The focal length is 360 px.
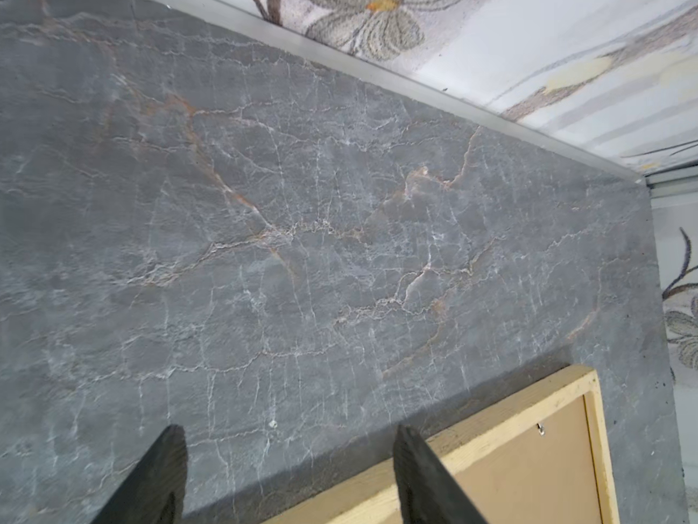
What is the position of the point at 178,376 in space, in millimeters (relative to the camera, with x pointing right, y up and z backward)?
(-79, -49, -159)

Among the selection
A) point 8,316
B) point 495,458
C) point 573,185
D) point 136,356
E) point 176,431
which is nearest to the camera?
point 176,431

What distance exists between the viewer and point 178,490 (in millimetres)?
86

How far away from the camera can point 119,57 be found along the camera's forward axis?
0.485 ft

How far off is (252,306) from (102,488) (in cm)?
9.3

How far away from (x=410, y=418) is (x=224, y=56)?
235mm

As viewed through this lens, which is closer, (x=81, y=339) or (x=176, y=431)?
(x=176, y=431)

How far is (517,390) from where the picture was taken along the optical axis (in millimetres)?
334

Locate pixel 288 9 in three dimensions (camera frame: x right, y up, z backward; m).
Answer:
(-0.039, 0.151, -0.217)

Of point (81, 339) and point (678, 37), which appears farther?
point (678, 37)

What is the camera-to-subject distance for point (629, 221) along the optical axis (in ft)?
1.75

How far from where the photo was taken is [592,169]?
478 mm

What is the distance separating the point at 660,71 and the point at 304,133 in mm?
338

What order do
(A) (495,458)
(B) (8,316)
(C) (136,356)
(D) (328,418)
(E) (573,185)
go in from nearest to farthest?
(B) (8,316), (C) (136,356), (D) (328,418), (A) (495,458), (E) (573,185)

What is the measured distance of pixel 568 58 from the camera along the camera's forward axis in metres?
0.31

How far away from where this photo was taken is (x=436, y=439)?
0.26m

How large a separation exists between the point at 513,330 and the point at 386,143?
0.624 feet

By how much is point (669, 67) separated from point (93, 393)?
478mm

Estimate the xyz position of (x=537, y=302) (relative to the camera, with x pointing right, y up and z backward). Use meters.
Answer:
(0.170, -0.033, -0.367)

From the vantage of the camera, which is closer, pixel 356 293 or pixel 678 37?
pixel 356 293

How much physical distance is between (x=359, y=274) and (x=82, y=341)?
15.2 cm

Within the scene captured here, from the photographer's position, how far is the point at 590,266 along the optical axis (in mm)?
444

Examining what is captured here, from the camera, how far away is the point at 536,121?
41.1 centimetres
